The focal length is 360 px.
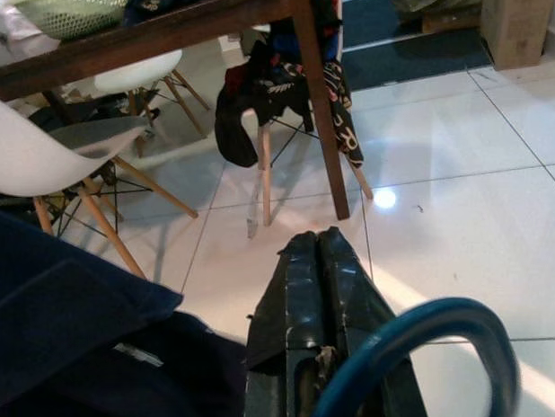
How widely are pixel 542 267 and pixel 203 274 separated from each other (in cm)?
85.9

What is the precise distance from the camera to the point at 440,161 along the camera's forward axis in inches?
45.49

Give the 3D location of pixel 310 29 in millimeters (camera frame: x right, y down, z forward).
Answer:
(67, -370, 745)

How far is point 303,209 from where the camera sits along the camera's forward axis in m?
1.16

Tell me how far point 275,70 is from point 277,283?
0.91 metres

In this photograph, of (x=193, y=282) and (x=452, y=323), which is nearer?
(x=452, y=323)

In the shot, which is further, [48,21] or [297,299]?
[48,21]

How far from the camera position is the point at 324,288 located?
73mm

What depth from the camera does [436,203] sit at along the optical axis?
1.04 meters

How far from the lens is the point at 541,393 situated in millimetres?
660

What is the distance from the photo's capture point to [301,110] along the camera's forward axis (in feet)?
2.94

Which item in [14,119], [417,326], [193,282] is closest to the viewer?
[417,326]

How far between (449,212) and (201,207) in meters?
0.81

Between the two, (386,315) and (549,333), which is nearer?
(386,315)

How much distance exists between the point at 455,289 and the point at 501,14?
116.0cm

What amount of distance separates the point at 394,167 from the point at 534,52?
80.1 cm

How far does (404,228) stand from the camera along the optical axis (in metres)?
1.00

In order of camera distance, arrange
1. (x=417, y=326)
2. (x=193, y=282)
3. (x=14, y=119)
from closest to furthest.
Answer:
(x=417, y=326) < (x=14, y=119) < (x=193, y=282)

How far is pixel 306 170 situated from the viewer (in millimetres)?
1304

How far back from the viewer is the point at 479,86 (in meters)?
1.40

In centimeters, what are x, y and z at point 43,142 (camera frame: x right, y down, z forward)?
(-49.3, -13.9, 76.7)

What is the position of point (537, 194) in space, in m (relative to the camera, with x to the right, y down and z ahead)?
(0.693, -0.037, 0.966)

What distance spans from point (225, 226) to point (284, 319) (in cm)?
114.6
